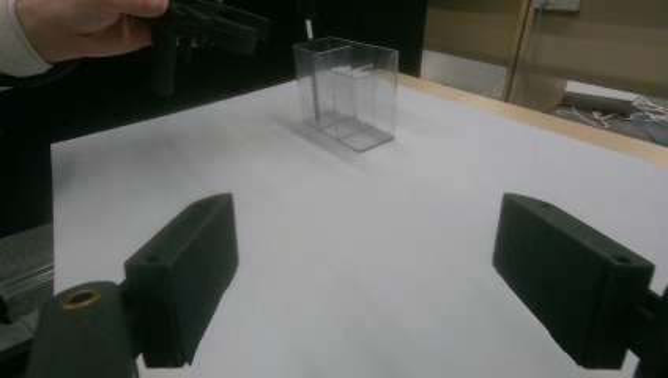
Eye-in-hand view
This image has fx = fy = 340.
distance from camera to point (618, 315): 64 mm
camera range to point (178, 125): 493 mm
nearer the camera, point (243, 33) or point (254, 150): Point (243, 33)
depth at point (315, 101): 424 mm
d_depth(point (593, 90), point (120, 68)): 1111 mm
